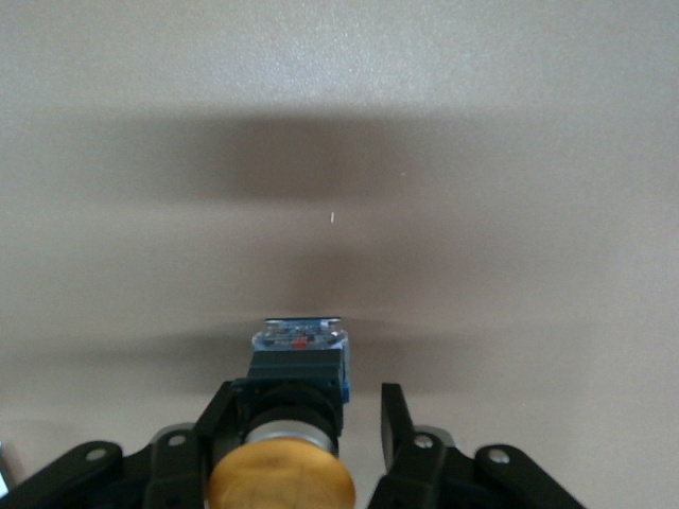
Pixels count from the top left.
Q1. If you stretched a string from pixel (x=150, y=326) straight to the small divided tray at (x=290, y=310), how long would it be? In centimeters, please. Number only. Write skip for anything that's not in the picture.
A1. skip

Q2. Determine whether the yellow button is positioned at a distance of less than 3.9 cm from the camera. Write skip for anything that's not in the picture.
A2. no

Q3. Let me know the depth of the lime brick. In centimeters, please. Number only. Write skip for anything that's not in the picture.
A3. skip

